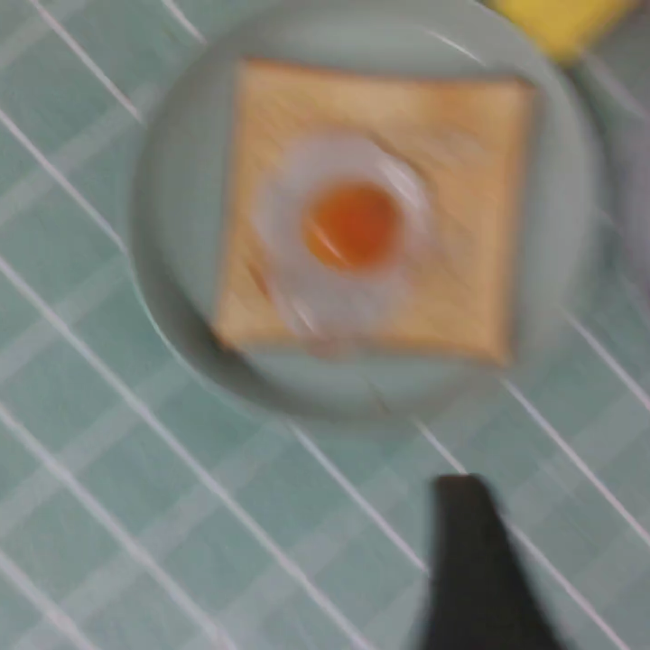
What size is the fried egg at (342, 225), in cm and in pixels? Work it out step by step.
Real size: about 8.0 cm
Edges: (297, 335), (376, 144)
Size in the image = sqrt((376 - 297)^2 + (335 - 144)^2) = 207 px
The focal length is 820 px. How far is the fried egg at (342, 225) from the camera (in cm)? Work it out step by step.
Depth = focal length * real size / size in the image = 820 * 8.0 / 207 = 31.7 cm
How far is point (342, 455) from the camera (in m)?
0.342
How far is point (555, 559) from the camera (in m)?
0.352
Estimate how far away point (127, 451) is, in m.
0.332
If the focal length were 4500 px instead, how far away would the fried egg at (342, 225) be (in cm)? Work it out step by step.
Depth = focal length * real size / size in the image = 4500 * 8.0 / 207 = 173.9 cm
